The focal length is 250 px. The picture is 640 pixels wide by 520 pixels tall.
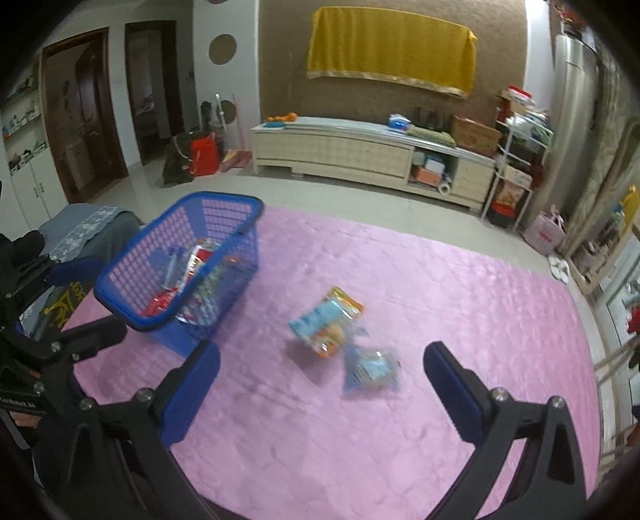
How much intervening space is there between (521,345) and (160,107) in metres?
4.335

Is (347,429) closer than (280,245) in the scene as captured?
Yes

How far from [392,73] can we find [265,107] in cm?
107.6

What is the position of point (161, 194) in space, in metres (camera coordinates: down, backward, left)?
(-0.633, -1.618, 1.311)

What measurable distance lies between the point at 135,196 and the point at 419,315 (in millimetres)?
2354

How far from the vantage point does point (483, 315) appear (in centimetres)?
37.0

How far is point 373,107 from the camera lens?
1498mm

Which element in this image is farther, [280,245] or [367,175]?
[367,175]

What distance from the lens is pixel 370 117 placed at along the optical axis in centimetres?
156.3

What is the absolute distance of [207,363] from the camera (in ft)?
0.301

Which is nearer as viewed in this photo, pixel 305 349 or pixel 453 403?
pixel 453 403

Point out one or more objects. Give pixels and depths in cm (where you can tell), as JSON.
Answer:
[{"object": "grey cushioned chair", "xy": [80, 228]}, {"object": "blue plastic basket", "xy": [120, 308], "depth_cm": 20.8}, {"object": "pink cover", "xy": [440, 288], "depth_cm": 41.6}]

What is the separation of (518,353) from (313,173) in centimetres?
164.7

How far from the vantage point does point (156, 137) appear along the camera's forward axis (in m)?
2.856

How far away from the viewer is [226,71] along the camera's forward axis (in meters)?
1.435

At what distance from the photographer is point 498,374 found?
28.8 cm

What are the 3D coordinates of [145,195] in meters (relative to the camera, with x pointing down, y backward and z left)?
(-0.670, -1.651, 1.527)

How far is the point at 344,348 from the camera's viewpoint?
333 mm
